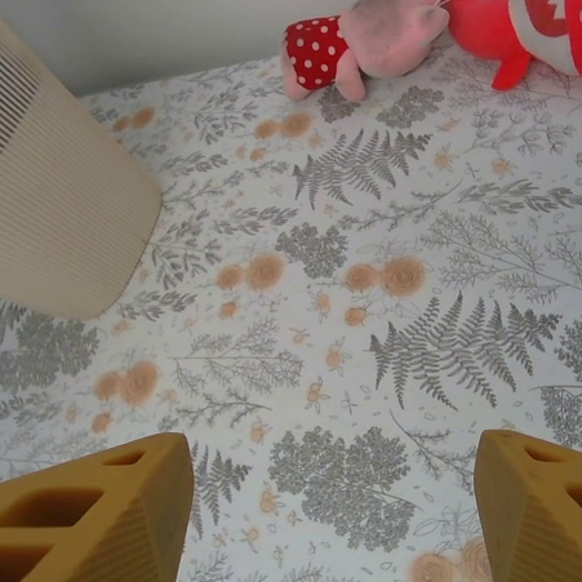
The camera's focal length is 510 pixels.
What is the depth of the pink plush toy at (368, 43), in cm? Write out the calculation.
Physical size ≈ 19.3 cm
Edges: (285, 81), (443, 9)
Size in pixels = √((443 - 285)² + (81 - 9)²) = 174 px
Depth = focal length × physical size / size in pixels = 510 × 19.3 / 174 = 56.6 cm
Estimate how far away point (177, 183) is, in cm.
64.0
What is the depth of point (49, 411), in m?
0.552
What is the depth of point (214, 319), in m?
0.525
